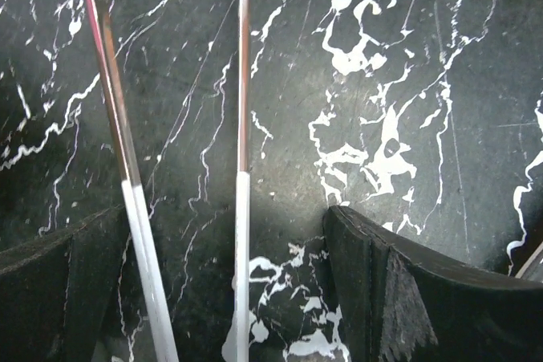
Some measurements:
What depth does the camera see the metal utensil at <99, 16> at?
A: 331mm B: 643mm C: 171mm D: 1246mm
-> C
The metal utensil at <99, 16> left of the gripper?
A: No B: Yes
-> B
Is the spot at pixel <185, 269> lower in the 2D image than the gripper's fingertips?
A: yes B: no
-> A
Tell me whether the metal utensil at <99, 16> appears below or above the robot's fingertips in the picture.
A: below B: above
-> B
